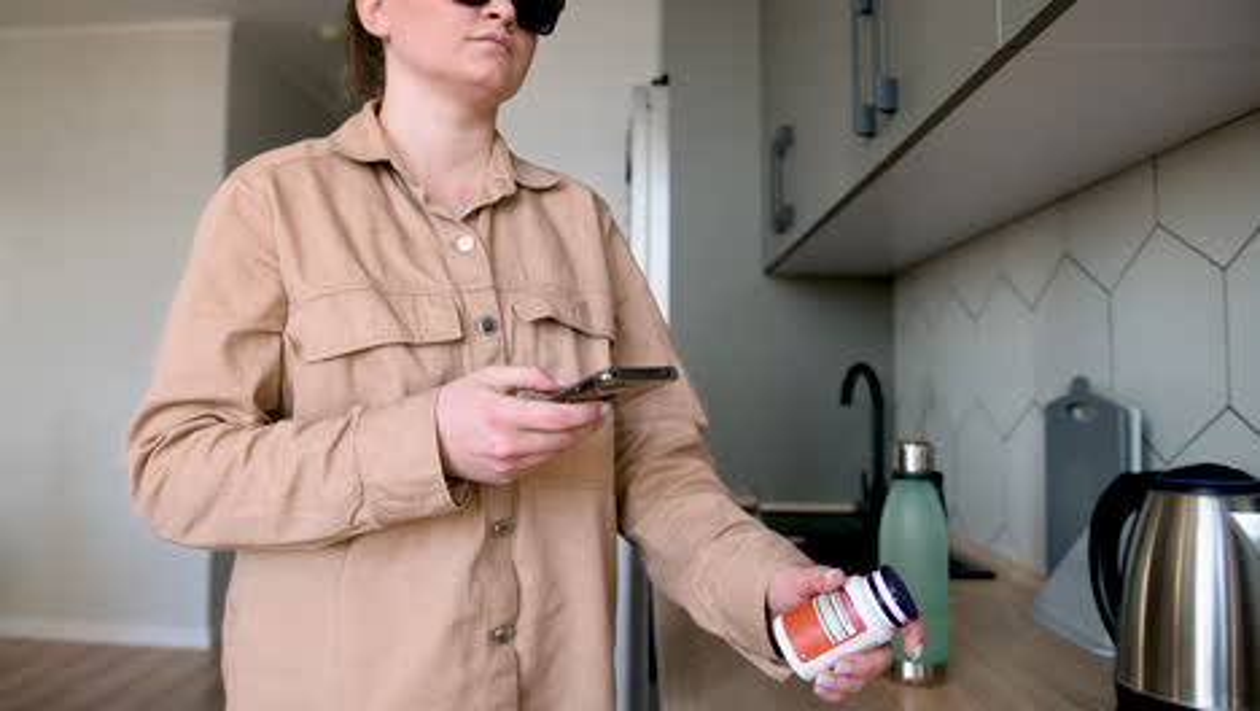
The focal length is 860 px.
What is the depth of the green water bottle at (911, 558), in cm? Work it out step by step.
Edge pixels: (912, 440), (912, 683)
True size ≈ 22.9 cm
Apparent size = 683 - 440 = 243 px
Distance from the camera = focal length · true size / apparent size = 860 · 22.9 / 243 = 81.0 cm
